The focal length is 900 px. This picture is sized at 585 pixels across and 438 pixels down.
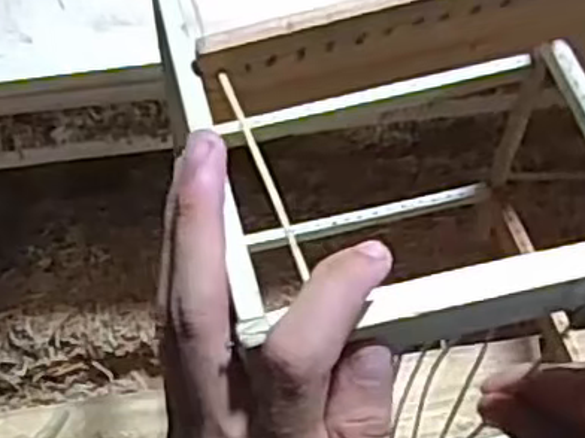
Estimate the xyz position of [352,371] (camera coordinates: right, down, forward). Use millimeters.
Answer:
(17, 44, 259)

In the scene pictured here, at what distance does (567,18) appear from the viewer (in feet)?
1.089

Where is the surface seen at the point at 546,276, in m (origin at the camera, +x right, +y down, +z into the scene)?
(0.071, 0.017, 0.260)

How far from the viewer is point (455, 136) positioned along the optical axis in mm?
890

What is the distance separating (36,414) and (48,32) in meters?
0.242

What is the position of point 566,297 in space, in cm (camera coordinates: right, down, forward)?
(7.8, 2.3, 26.4)

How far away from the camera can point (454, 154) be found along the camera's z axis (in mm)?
864

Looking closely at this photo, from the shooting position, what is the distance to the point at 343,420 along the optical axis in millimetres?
259

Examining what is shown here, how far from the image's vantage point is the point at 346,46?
0.317 meters

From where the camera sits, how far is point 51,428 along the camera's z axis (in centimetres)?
56.0

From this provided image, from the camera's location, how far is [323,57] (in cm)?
31.6

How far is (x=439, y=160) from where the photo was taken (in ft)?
2.821

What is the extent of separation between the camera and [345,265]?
0.244 metres
